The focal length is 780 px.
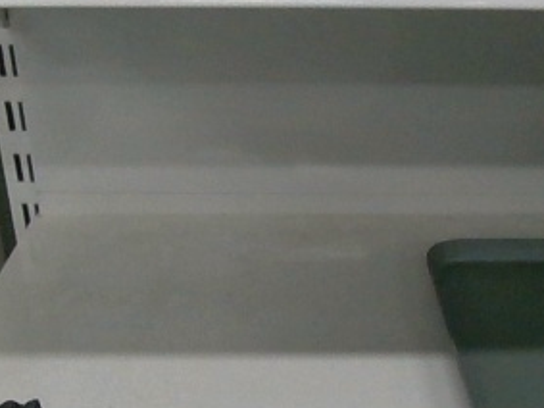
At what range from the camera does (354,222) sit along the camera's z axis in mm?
676

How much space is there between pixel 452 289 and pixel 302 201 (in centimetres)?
16.9

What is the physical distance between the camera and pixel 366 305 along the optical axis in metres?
0.567

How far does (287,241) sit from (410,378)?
19.6 cm

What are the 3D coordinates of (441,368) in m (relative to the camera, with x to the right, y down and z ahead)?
(0.111, 0.107, 0.498)

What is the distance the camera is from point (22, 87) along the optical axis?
64.6cm

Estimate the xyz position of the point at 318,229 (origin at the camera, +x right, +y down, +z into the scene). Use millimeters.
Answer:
(40, 23, 667)

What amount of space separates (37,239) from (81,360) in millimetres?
178

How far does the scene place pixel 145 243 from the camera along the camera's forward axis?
652 millimetres

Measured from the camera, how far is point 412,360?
506 millimetres

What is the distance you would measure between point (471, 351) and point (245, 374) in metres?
0.150

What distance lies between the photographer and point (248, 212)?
693mm

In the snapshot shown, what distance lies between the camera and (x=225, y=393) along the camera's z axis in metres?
0.482

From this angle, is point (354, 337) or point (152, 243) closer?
point (354, 337)

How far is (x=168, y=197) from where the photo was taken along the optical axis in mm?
690

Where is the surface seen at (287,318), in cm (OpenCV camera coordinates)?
(1.2, 8.2, 55.4)

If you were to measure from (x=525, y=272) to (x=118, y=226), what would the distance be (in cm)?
34.3

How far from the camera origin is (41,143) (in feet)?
2.192

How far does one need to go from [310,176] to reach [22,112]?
0.817 feet
